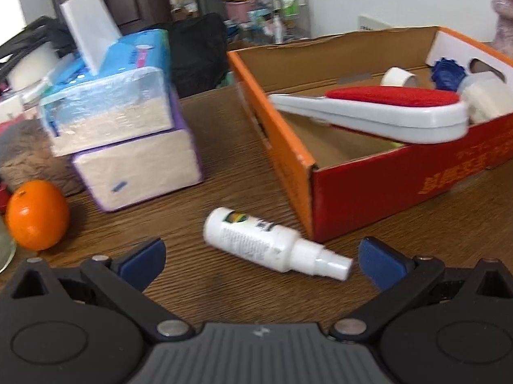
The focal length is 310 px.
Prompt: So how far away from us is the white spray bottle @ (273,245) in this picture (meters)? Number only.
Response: 0.183

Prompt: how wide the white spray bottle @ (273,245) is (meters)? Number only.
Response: 0.029

